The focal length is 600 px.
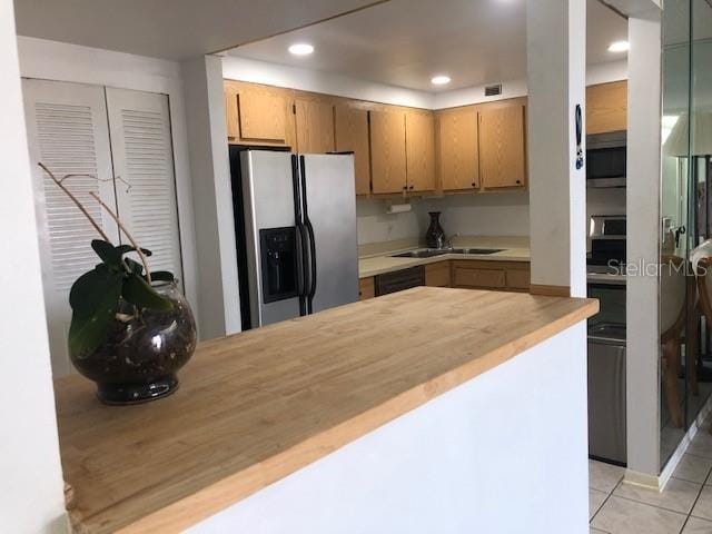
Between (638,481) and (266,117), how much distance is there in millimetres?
2876

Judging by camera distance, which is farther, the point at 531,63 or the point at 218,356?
the point at 531,63

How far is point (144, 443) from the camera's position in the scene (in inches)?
33.3

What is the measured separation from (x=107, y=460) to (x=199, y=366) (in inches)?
16.7

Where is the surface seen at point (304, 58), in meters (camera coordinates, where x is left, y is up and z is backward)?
(0.32, 1.31, -3.78)

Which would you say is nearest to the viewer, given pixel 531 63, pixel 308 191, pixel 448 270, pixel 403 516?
pixel 403 516

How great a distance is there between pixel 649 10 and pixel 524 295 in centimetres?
155

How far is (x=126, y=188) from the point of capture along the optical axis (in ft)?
9.37

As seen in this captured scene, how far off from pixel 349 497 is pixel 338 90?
3733 millimetres

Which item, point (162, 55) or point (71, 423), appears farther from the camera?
point (162, 55)

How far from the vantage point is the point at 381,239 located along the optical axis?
5234 mm

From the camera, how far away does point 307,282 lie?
133 inches

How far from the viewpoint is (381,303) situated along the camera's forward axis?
185 centimetres

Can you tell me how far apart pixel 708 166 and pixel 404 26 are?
1846mm

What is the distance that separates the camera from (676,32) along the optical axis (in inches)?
112

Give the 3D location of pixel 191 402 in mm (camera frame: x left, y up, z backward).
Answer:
(274, -226, -1007)

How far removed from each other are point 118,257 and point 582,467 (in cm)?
152

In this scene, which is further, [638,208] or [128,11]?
[638,208]

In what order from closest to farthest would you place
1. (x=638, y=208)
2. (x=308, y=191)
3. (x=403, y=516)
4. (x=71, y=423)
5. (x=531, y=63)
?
(x=71, y=423) < (x=403, y=516) < (x=531, y=63) < (x=638, y=208) < (x=308, y=191)

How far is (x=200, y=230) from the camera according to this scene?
3168mm

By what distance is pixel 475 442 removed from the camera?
4.37 feet

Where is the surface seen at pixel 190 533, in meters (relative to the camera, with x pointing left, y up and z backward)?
(0.21, -0.33, -0.75)

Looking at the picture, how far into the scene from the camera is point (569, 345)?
1.74 metres
